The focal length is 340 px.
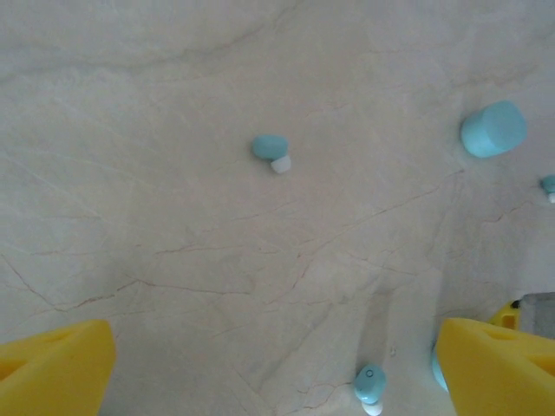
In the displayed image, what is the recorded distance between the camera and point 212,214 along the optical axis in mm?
191

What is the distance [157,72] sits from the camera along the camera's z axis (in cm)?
19.5

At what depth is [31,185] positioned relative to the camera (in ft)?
0.52

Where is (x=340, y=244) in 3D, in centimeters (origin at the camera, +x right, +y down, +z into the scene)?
(4.4, 2.3, 22.0)

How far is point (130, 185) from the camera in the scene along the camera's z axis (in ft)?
0.58

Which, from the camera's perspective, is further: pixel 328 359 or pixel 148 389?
pixel 328 359

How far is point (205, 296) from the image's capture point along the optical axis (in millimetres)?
180

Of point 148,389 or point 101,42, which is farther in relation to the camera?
point 101,42

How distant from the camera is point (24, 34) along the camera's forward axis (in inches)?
6.75

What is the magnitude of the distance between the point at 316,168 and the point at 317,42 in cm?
9.9

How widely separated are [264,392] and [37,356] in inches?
5.45

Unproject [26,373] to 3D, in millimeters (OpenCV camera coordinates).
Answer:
(-47, 31, 64)

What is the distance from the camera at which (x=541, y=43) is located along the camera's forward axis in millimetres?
382

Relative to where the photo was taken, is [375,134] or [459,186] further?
[459,186]

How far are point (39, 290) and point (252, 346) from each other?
10.7 cm

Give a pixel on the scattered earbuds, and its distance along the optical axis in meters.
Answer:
[271,149], 0.201 meters

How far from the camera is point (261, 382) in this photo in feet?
0.60

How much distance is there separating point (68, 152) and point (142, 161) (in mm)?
35
